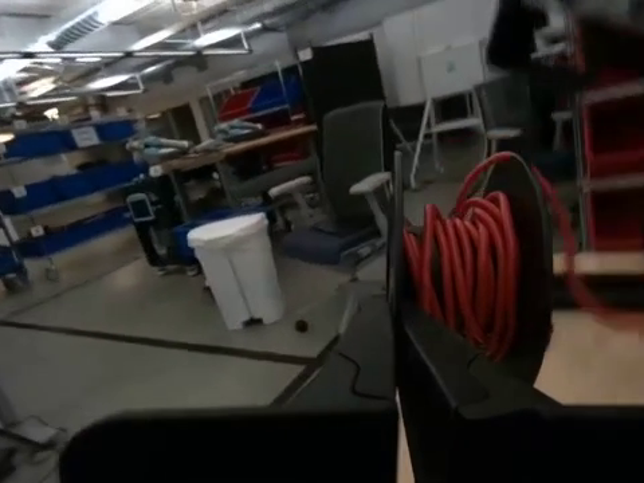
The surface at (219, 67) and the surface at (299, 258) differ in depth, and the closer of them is the surface at (299, 258).
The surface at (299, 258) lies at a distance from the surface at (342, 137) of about 0.66 metres.
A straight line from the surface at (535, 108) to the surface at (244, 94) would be 3.39 metres long.
